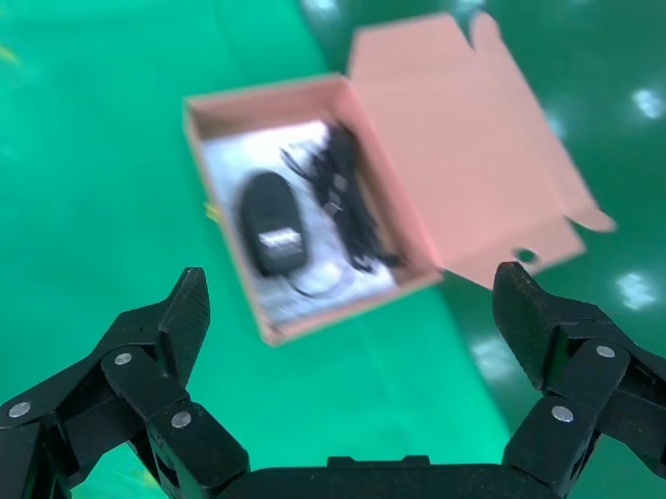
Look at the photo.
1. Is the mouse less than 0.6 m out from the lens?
Yes
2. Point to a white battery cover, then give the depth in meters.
Not in frame
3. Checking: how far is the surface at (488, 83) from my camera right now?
0.553 m
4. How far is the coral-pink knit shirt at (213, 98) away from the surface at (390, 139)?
Not visible
